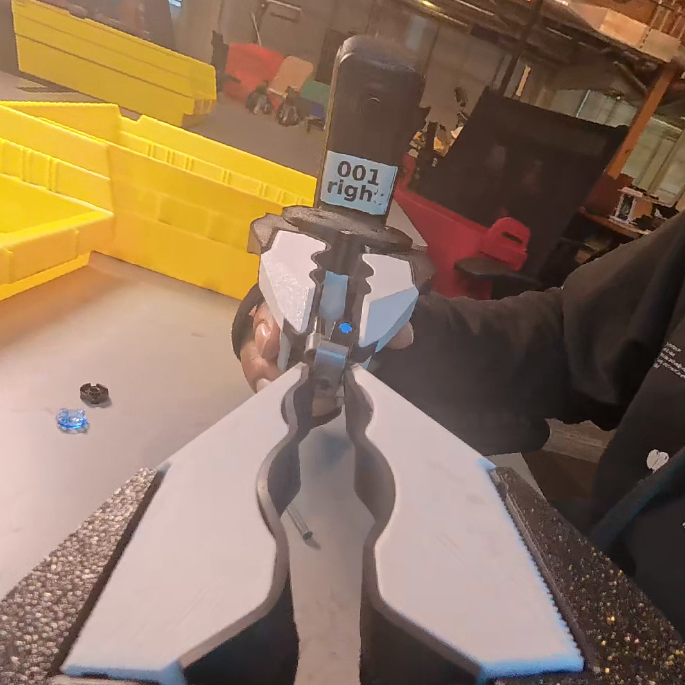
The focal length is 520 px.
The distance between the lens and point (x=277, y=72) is 3250 millimeters.
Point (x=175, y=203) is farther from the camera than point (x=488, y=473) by 390 millimeters.
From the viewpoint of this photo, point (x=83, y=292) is 433 millimeters away.
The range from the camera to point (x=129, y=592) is 68 millimeters.
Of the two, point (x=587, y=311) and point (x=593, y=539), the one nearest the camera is point (x=593, y=539).
